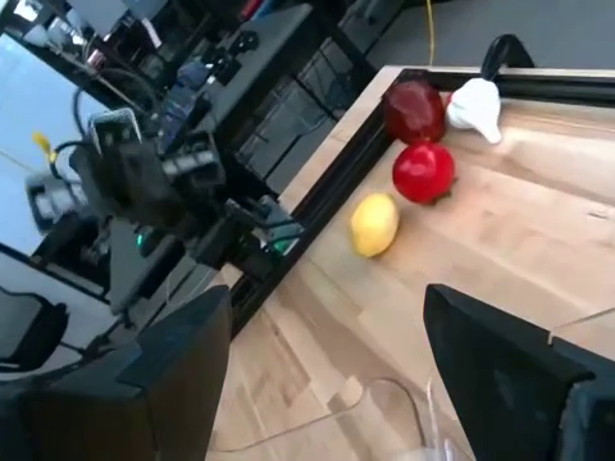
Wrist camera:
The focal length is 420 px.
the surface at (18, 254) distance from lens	2.79 metres
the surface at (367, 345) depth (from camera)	0.45 metres
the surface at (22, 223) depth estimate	2.75 metres
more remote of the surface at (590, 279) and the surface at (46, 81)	The surface at (46, 81)
